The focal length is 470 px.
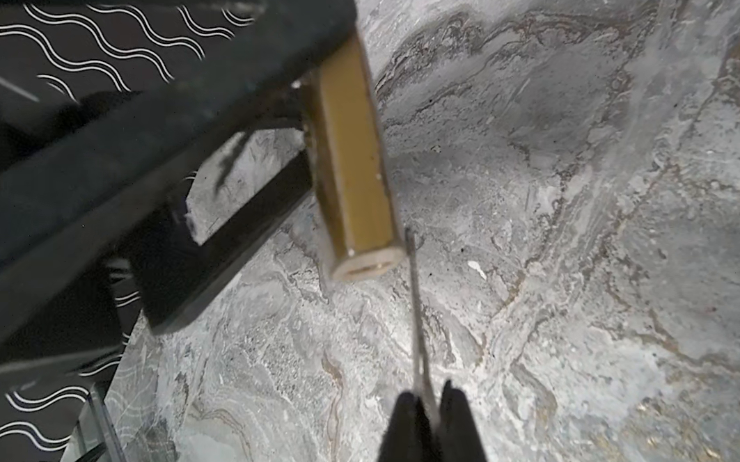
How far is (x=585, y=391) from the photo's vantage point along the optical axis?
17.7cm

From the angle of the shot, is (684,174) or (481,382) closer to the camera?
(684,174)

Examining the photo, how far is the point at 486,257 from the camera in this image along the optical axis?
0.754ft

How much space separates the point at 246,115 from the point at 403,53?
291 mm

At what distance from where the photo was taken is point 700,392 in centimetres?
14.7

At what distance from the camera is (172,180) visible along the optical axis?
78 millimetres

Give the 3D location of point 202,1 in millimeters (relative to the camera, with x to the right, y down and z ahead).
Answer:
(-29, -37, 80)

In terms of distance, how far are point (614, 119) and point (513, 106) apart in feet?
0.200

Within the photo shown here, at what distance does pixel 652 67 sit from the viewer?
0.596ft

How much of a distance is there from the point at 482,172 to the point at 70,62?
60.0 cm

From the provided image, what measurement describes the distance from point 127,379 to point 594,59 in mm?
593

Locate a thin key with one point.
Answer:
(416, 324)

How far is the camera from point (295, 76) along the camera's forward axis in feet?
0.261

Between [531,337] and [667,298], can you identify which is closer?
[667,298]

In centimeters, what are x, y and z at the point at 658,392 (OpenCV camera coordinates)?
(9.8, 5.1, 15.7)

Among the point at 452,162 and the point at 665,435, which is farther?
the point at 452,162

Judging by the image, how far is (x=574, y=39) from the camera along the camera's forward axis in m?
0.218

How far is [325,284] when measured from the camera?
0.337 m
